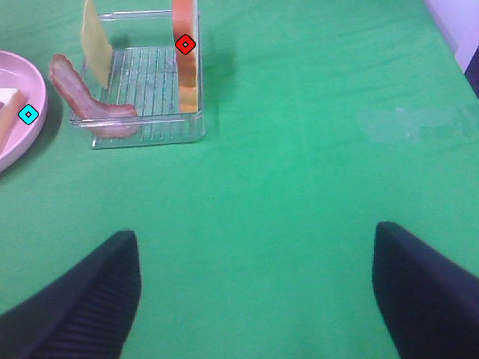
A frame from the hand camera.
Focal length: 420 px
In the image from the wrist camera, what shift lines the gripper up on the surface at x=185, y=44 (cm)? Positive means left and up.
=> (5.9, 1.8)
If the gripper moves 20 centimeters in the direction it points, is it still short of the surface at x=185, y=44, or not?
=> yes
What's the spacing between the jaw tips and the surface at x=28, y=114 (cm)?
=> 44.2
